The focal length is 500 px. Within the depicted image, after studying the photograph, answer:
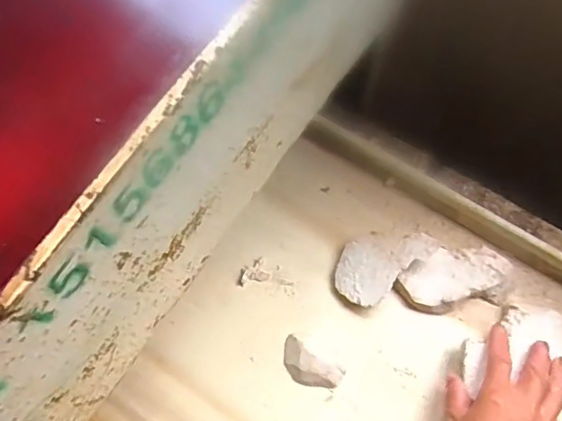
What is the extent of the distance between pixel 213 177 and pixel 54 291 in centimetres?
13.0

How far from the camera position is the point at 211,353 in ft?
1.644

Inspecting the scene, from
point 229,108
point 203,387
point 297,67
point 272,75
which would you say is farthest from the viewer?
point 203,387

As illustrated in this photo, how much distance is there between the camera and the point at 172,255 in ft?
1.104

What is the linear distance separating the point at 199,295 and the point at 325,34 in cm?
28.4

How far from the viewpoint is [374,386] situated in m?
0.490

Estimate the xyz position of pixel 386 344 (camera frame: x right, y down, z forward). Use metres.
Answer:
(0.105, 0.133, 0.499)

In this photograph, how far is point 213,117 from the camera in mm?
272

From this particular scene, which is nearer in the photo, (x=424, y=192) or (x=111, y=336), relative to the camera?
(x=111, y=336)

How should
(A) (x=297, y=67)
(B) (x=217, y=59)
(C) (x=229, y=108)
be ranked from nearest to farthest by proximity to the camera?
(B) (x=217, y=59) → (C) (x=229, y=108) → (A) (x=297, y=67)

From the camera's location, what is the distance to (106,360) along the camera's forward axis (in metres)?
0.340

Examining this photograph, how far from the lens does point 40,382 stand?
26.7 cm

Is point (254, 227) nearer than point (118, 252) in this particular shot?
No

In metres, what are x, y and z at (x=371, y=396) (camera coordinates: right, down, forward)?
(0.088, 0.180, 0.488)

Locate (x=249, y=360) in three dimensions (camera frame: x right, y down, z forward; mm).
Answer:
(-31, 148, 499)

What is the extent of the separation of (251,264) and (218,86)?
0.297 m

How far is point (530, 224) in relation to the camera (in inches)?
21.86

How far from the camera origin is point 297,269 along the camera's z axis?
20.99 inches

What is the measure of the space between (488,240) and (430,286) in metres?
0.085

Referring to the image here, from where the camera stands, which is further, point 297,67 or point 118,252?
point 297,67

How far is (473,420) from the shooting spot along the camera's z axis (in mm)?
406

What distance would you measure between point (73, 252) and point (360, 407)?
357 millimetres

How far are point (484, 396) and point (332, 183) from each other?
10.19 inches
